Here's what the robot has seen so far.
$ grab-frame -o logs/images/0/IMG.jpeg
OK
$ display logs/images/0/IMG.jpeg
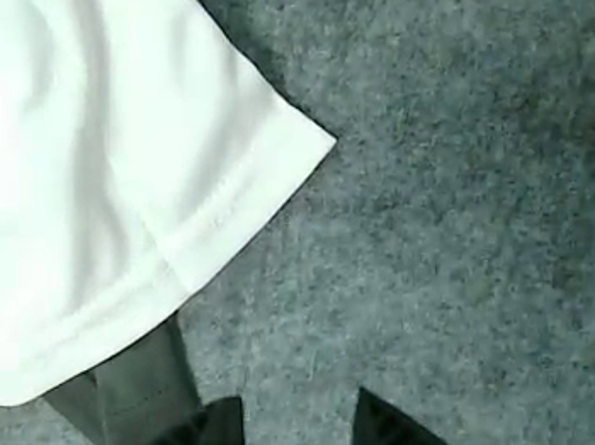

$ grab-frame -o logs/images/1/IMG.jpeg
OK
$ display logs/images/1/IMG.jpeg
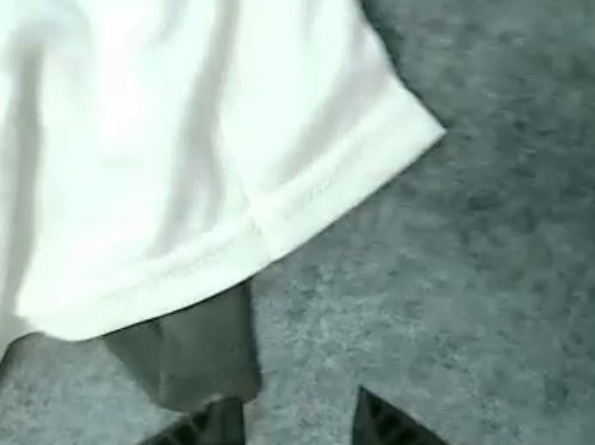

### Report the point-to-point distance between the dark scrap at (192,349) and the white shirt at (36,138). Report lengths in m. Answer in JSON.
{"result_m": 0.077}

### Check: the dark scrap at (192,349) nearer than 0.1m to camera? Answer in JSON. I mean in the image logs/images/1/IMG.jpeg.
{"result": false}

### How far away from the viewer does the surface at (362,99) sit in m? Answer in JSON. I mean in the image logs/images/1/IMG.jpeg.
{"result_m": 0.228}

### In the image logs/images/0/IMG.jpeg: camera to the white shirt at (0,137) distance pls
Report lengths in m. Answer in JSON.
{"result_m": 0.209}

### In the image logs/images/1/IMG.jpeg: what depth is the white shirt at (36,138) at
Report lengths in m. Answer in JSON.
{"result_m": 0.211}

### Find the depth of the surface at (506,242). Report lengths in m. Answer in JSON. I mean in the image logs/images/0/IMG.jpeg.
{"result_m": 0.240}

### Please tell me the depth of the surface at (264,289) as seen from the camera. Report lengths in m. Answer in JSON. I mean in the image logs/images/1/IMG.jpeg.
{"result_m": 0.244}

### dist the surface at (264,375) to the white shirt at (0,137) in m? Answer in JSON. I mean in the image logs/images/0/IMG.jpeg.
{"result_m": 0.107}

